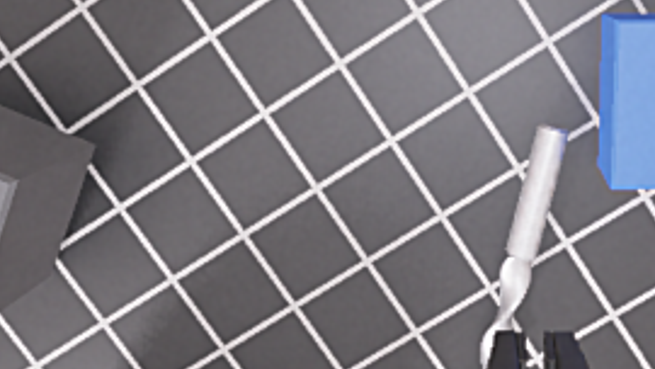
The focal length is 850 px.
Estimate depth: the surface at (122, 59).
About 23.6 cm.
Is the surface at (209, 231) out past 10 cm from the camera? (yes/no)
Yes.
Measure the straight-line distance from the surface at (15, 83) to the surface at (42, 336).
About 7.3 cm.
